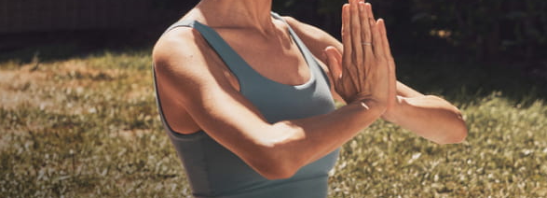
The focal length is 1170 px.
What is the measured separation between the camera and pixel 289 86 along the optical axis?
2048mm

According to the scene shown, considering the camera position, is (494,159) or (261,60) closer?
(261,60)

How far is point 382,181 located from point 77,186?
42.5 inches

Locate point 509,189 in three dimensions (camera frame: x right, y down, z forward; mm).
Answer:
(844, 325, 4161)

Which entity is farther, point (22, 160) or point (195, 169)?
point (22, 160)

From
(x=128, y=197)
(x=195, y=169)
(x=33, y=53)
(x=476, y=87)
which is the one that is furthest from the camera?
(x=33, y=53)

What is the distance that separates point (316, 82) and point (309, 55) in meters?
0.11

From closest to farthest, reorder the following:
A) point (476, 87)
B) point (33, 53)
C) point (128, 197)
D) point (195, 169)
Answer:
point (195, 169), point (128, 197), point (476, 87), point (33, 53)

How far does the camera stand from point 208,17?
2103mm

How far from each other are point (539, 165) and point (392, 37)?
260 centimetres

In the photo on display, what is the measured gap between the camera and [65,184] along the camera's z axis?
4.28 metres

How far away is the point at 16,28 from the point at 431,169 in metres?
3.65

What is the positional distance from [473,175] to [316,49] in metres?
2.12

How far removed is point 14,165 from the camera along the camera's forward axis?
14.9ft

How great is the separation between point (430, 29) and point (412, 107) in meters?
4.51

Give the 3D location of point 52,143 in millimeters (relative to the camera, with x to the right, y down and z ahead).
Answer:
(-878, 176, 4867)

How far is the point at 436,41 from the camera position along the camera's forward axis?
6.96m

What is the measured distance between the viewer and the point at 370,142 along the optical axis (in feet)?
15.6

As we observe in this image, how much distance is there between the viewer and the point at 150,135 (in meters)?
4.98

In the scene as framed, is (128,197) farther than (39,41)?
No

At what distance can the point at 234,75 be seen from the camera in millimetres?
2005

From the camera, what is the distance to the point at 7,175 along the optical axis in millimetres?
4397

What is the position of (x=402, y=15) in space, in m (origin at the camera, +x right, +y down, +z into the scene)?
(0.76, -0.49, 6.91)
